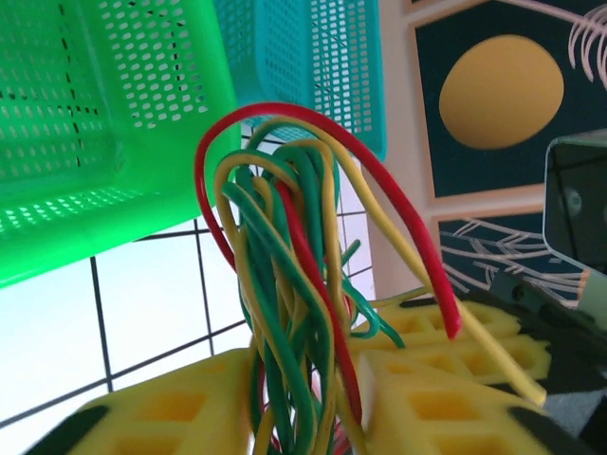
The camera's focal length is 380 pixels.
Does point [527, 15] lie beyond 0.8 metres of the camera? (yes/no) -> No
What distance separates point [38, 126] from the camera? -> 0.247 metres
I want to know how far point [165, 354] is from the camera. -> 0.316 metres
